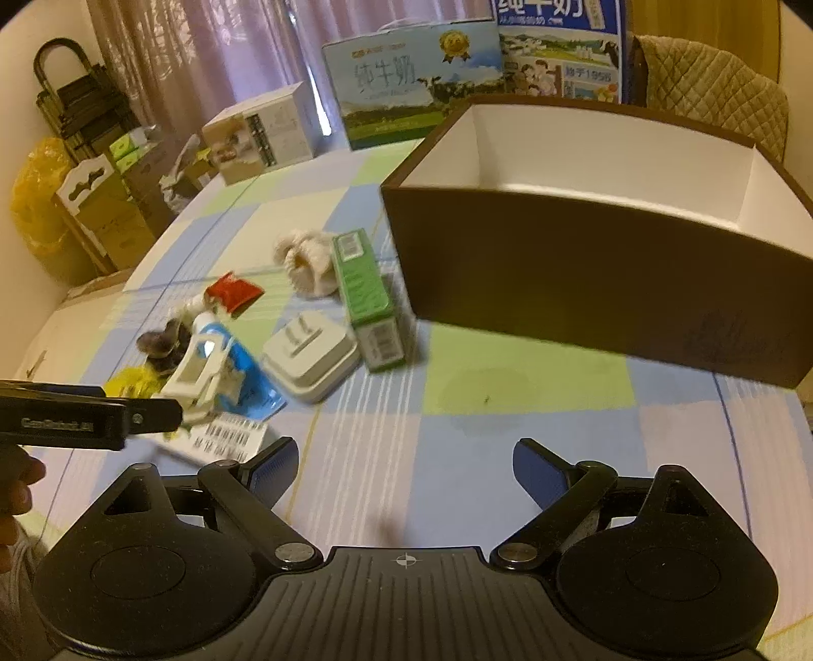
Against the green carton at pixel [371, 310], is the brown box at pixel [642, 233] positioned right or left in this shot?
Right
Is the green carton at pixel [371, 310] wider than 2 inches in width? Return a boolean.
False
